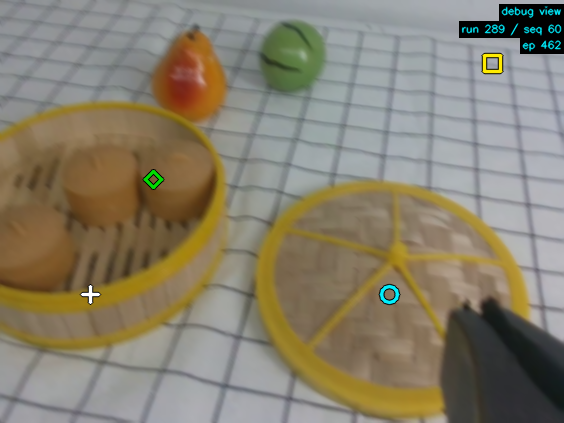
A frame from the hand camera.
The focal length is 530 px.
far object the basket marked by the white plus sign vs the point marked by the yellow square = The point marked by the yellow square
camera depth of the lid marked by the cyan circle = 416 mm
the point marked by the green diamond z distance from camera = 441 mm
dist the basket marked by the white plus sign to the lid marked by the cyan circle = 222 mm
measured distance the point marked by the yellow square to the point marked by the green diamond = 483 mm
